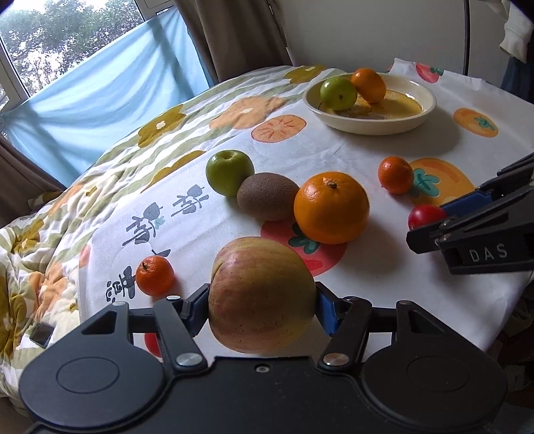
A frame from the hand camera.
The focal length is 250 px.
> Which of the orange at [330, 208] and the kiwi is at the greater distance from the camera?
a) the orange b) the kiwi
b) the kiwi
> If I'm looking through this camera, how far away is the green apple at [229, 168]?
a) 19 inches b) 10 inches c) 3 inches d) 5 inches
b) 10 inches
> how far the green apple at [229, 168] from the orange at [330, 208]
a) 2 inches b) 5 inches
b) 5 inches
